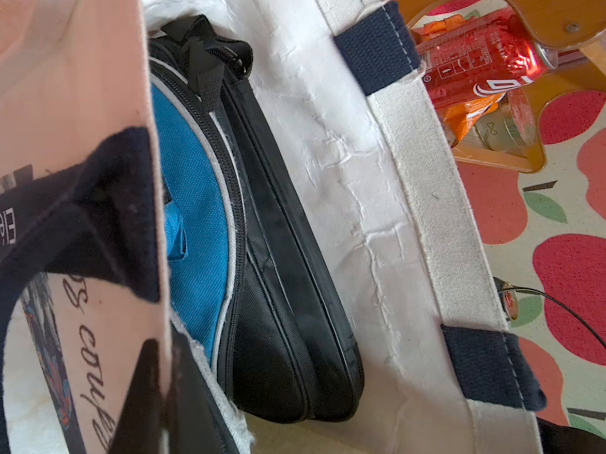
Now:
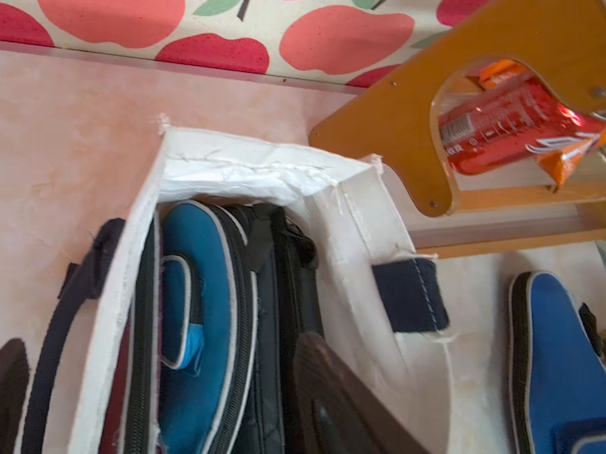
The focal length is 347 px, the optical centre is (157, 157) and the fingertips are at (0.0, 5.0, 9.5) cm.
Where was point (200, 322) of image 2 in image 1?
[170, 198]
